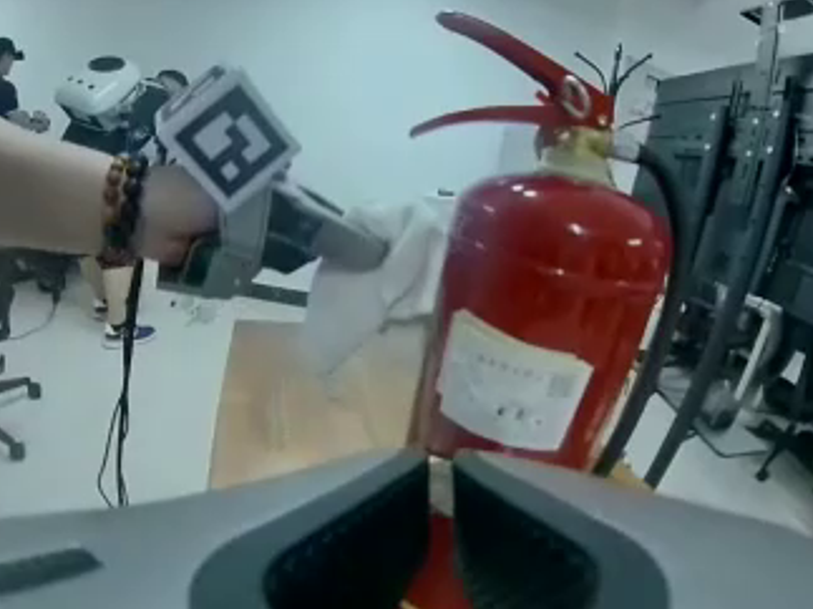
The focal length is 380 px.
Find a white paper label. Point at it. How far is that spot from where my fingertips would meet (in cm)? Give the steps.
Where the fingertips would meet: pixel (416, 429), depth ≈ 10.7 cm
White paper label: pixel (512, 393), depth ≈ 17.5 cm
Ahead = object depth - fingertip depth = 17.5 - 10.7 = 6.8 cm
Right of the fingertips ≈ 4.2 cm
Down from the fingertips ≈ 1.6 cm
Total distance = √(ahead² + right² + down²) = √(6.8² + 4.2² + 1.6²) = 8.2 cm
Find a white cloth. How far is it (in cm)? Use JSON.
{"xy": [351, 303], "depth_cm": 31.4}
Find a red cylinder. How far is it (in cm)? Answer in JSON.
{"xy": [557, 262], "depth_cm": 16.3}
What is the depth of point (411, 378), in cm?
70.4
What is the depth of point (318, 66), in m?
2.182
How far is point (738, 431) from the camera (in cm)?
86.9
